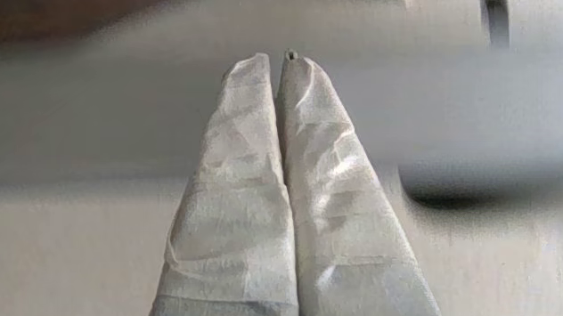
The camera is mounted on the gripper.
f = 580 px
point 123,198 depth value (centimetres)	41.3
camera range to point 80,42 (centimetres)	40.0
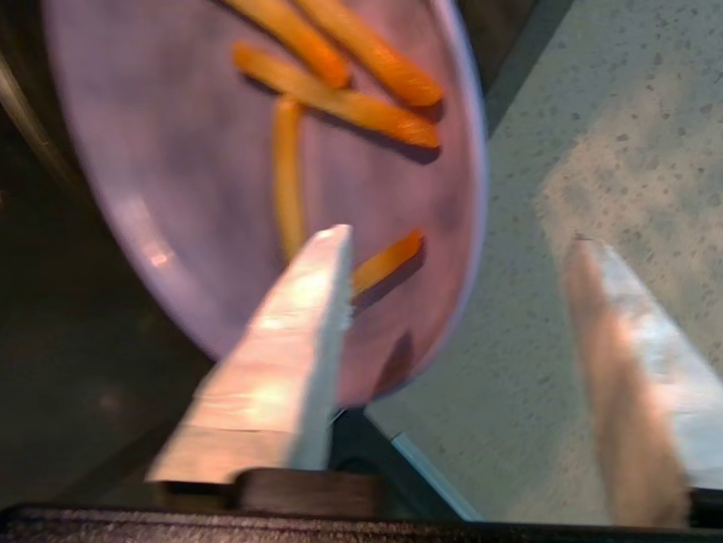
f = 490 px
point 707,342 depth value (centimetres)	17.6
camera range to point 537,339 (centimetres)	22.3
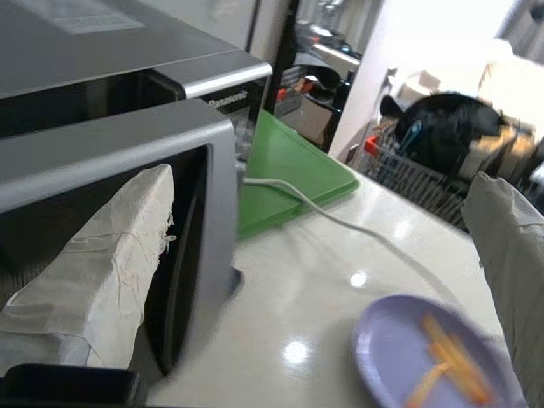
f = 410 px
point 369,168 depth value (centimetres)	123.2
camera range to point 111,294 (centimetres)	8.3
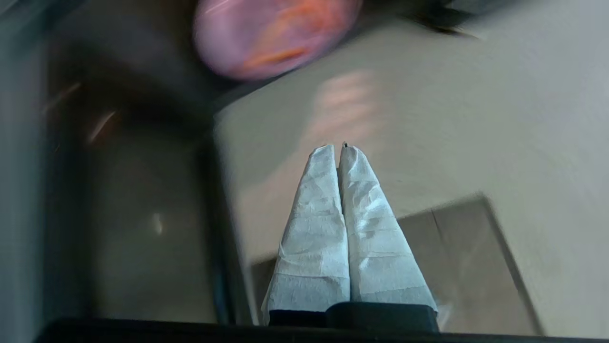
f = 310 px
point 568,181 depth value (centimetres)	34.5
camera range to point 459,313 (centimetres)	36.3
